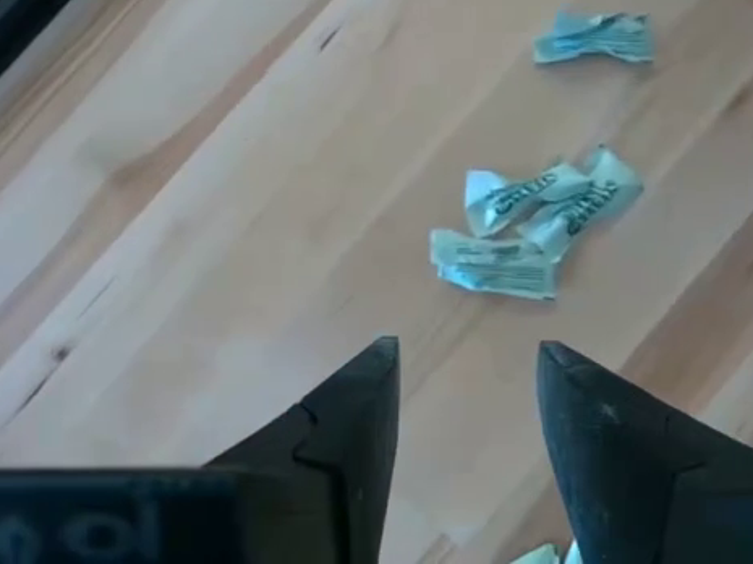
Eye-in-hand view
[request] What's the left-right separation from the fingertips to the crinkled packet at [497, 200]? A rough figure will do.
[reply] Taken left-right from the claw, the crinkled packet at [497, 200] is located 2 cm right.
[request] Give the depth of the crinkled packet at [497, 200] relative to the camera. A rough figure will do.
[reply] In this image, the depth of the crinkled packet at [497, 200] is roughly 25 cm.
